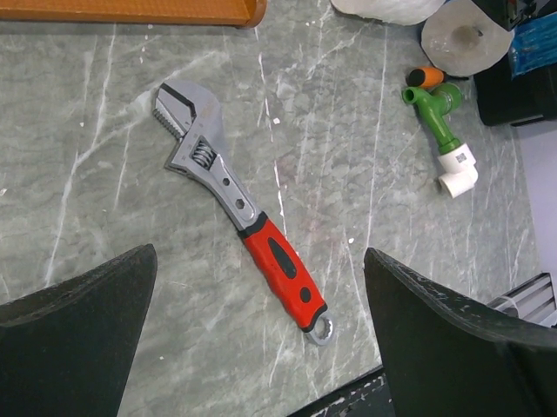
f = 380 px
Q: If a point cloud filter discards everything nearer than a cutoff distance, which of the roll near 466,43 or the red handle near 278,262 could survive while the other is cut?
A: The roll
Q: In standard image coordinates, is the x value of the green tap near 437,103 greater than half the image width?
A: Yes
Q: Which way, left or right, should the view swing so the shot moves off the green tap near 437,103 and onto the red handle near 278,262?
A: Left
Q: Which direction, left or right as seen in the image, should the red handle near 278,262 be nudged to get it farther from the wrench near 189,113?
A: Right
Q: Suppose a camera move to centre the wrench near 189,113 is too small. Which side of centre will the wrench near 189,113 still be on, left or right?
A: Left
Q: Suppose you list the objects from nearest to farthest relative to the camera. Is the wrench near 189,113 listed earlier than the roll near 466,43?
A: Yes
